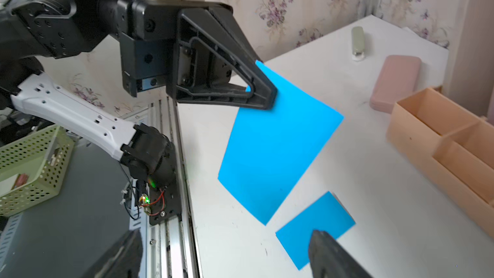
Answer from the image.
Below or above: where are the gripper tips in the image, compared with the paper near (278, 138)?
below
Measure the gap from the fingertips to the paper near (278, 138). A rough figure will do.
3 inches
